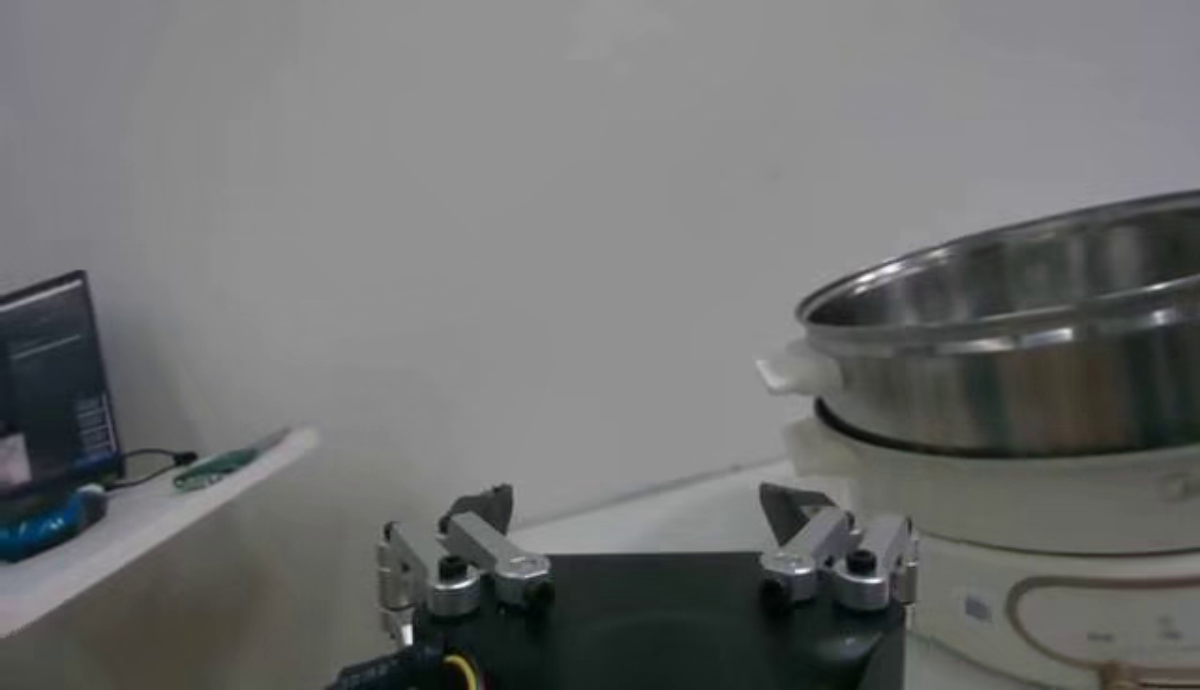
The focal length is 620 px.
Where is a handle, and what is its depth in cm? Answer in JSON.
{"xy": [797, 372], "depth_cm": 38.8}
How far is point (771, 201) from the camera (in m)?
0.687
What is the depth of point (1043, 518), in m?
0.303
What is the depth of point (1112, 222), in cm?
46.0
